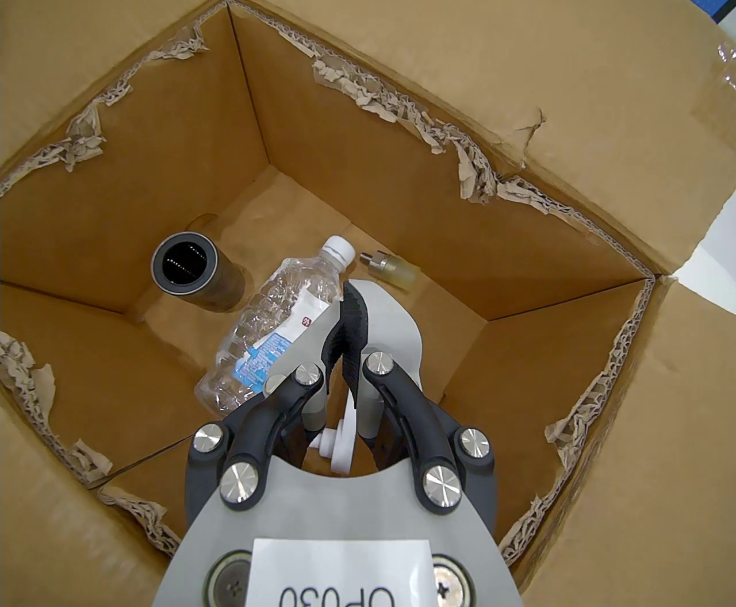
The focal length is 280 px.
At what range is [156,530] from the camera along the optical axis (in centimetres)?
10.5

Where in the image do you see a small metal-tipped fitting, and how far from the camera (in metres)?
(390, 268), 0.265 metres

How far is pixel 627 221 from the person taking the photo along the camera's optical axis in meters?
0.12

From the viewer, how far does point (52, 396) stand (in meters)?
0.13

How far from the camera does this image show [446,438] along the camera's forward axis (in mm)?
69

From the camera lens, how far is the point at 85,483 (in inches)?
4.14

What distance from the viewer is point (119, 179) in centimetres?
18.3

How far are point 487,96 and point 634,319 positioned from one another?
0.13 m

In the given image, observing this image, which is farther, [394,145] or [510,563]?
[394,145]

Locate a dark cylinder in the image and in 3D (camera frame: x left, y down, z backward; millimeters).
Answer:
[187, 271], at (133, -25, -234)

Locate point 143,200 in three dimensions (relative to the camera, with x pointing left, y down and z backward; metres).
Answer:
(0.154, -0.077, -0.210)

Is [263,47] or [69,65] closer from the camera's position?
[69,65]

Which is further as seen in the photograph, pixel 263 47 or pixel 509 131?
pixel 263 47

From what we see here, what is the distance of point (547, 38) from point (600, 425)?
18.7 cm

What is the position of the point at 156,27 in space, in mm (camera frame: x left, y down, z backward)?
(109, -161, -148)

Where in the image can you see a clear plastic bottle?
(269, 338)

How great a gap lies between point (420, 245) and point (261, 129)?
0.607 ft

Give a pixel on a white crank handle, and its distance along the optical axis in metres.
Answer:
(336, 441), 0.217 metres

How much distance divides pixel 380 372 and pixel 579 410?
0.11 metres

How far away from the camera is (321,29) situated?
14.1cm

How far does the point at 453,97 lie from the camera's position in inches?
5.23
